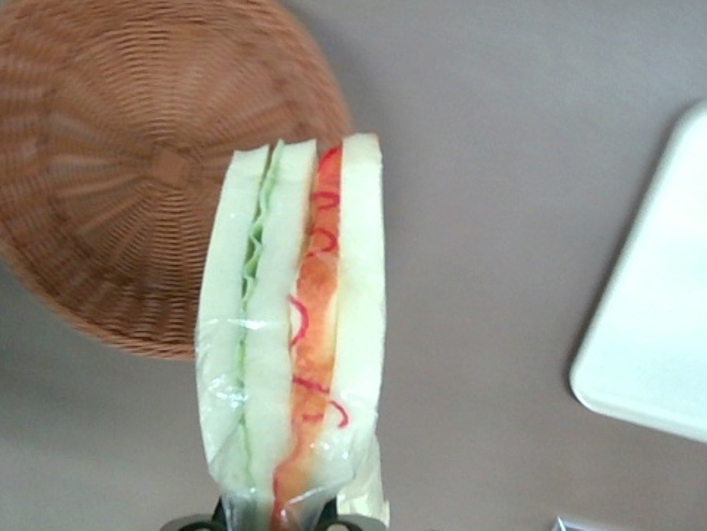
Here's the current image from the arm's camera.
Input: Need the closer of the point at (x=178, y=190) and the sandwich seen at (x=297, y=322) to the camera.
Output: The sandwich seen at (x=297, y=322).
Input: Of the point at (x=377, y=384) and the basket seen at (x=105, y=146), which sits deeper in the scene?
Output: The basket seen at (x=105, y=146).
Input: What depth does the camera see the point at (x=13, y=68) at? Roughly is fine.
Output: About 42 cm.
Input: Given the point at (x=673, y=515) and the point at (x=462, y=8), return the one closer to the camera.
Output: The point at (x=462, y=8).
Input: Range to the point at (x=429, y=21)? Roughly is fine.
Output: About 42 cm.
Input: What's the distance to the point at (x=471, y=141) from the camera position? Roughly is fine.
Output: About 44 cm.
